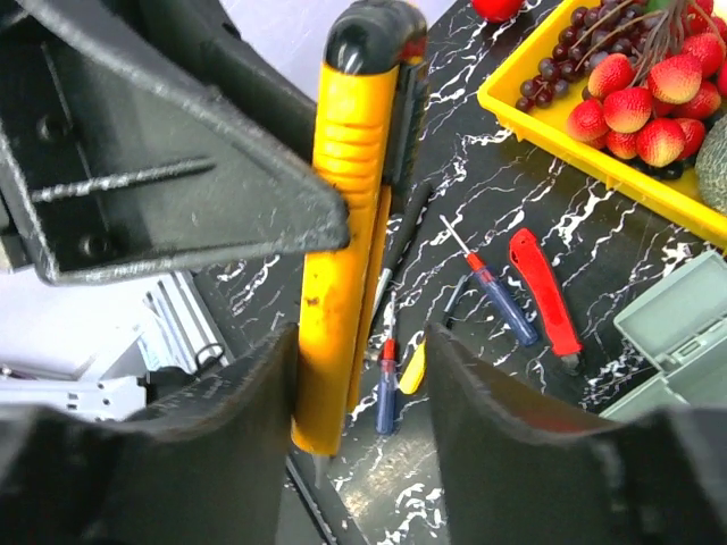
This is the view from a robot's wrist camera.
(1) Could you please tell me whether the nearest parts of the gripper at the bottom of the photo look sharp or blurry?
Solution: They look blurry.
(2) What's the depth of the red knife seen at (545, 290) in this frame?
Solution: approximately 17.8 inches
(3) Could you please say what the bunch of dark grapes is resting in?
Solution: The dark grapes are in a yellow tray, beside some red fruit.
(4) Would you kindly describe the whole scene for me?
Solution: A gripper is holding up a yellow and black tool in front of a black, white-veined marble-look surface. Several hand tools, including screwdrivers and a red-handled one, lie on the surface. A yellow tray of fruit and a grey-green case are on the right.
